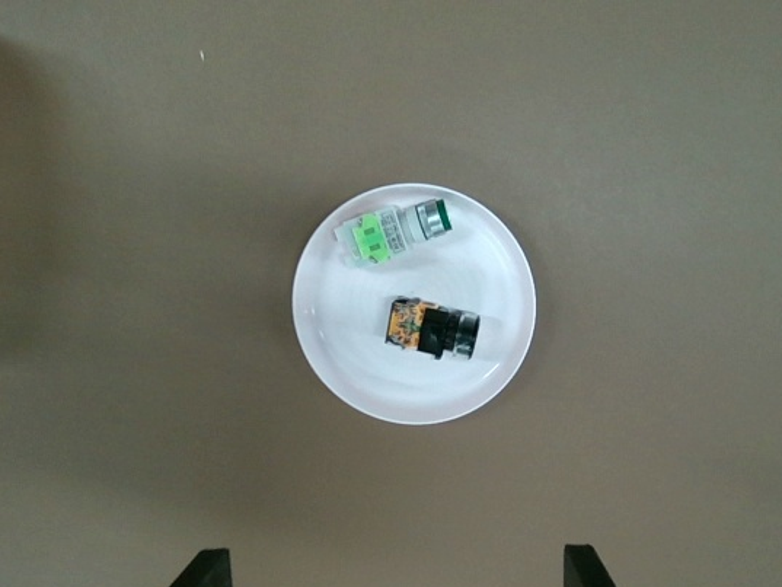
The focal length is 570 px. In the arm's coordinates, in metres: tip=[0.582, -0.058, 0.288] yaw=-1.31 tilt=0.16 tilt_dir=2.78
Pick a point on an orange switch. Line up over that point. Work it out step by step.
Orange switch: at (431, 328)
Where the gripper would land: (449, 347)
Offset right in the picture: about -0.013 m
Offset up in the picture: about 0.014 m
Picture right, in the arm's axes = (cos(yaw), sin(yaw)) = (cos(-1.31), sin(-1.31)) = (0.258, -0.966)
Picture up, in the arm's axes = (-sin(yaw), cos(yaw)) = (0.966, 0.258)
Move = offset right * picture right + offset up * picture up = -0.013 * (0.258, -0.966) + 0.014 * (0.966, 0.258) = (0.010, 0.016) m
Goal = tip + move = (0.582, -0.058) + (0.010, 0.016) = (0.592, -0.042) m
Length of the move = sqrt(0.010^2 + 0.016^2) = 0.019 m
Already lined up (within 0.02 m)? 0.019 < 0.02, so yes
